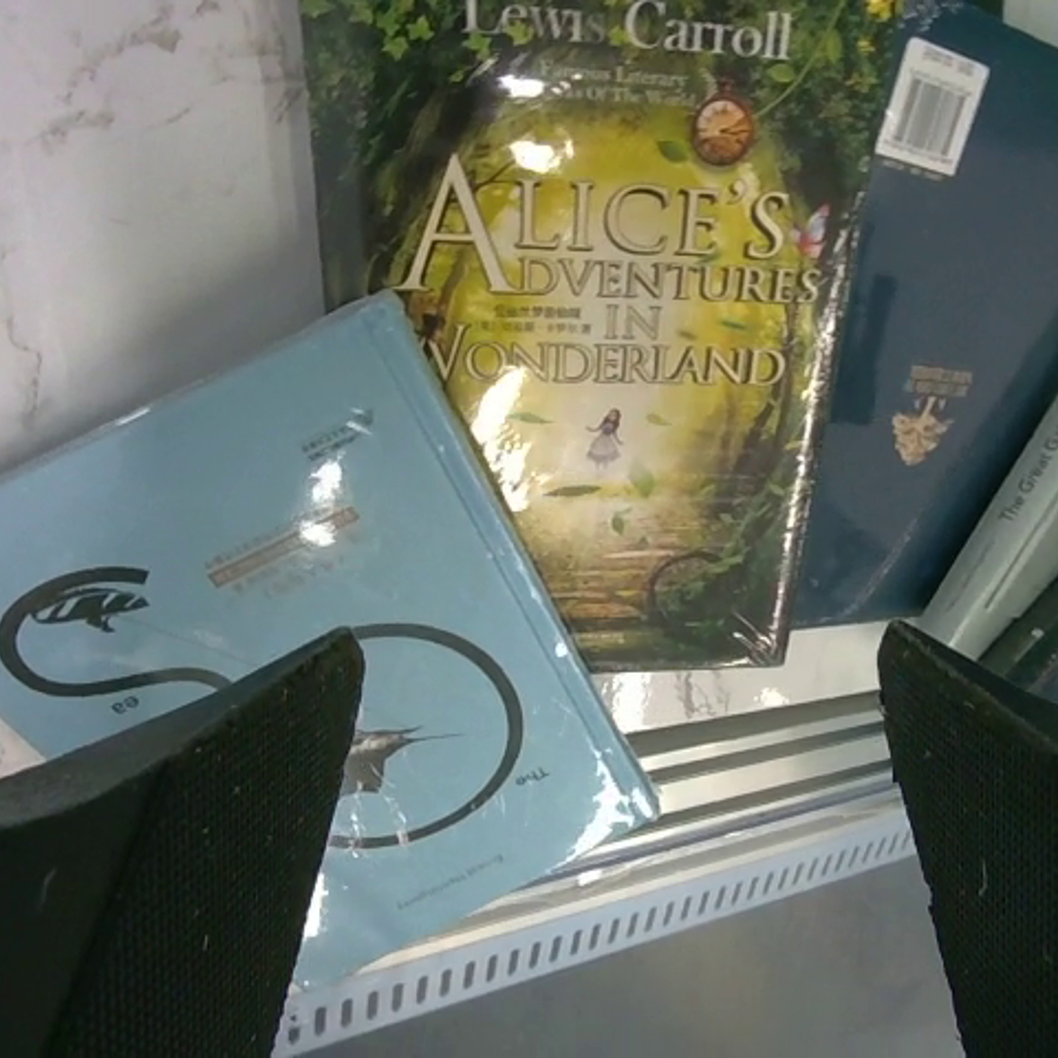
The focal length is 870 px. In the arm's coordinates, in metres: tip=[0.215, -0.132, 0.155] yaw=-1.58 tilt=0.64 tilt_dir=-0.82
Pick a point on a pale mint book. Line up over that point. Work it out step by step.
Pale mint book: at (298, 497)
Spot straight below the gripper: (429, 448)
Error right in the image: about -0.035 m
Error up in the image: about -0.009 m
Image right, in the arm's axes = (cos(yaw), sin(yaw)) = (cos(-1.58), sin(-1.58)) = (-0.009, -1.000)
Image up, in the arm's axes = (-sin(yaw), cos(yaw)) = (1.000, -0.009)
Move = error right * image right + error up * image up = -0.035 * (-0.009, -1.000) + (-0.009) * (1.000, -0.009) = (-0.009, 0.035) m
New position = tip + move = (0.215, -0.132) + (-0.009, 0.035) = (0.206, -0.097) m
Length of the move = sqrt((-0.009)^2 + 0.035^2) = 0.036 m
Already lined up (within 0.02 m)? 0.036 >= 0.02, so no
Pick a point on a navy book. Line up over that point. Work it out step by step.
Navy book: at (1015, 153)
Spot straight below the gripper: (429, 448)
Error right in the image: about 0.201 m
Error up in the image: about 0.070 m
Image right, in the arm's axes = (cos(yaw), sin(yaw)) = (cos(-1.58), sin(-1.58)) = (-0.009, -1.000)
Image up, in the arm's axes = (-sin(yaw), cos(yaw)) = (1.000, -0.009)
Move = error right * image right + error up * image up = 0.201 * (-0.009, -1.000) + 0.070 * (1.000, -0.009) = (0.068, -0.202) m
New position = tip + move = (0.215, -0.132) + (0.068, -0.202) = (0.283, -0.334) m
Length of the move = sqrt(0.068^2 + (-0.202)^2) = 0.213 m
Already lined up (within 0.02 m)? 0.213 >= 0.02, so no
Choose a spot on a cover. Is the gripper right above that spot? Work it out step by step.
Cover: at (602, 192)
Spot straight below the gripper: (429, 448)
Error right in the image: about 0.054 m
Error up in the image: about 0.063 m
Image right, in the arm's axes = (cos(yaw), sin(yaw)) = (cos(-1.58), sin(-1.58)) = (-0.009, -1.000)
Image up, in the arm's axes = (-sin(yaw), cos(yaw)) = (1.000, -0.009)
Move = error right * image right + error up * image up = 0.054 * (-0.009, -1.000) + 0.063 * (1.000, -0.009) = (0.063, -0.055) m
New position = tip + move = (0.215, -0.132) + (0.063, -0.055) = (0.278, -0.187) m
Length of the move = sqrt(0.063^2 + (-0.055)^2) = 0.084 m
Lined up (within 0.02 m)? 0.084 >= 0.02, so no
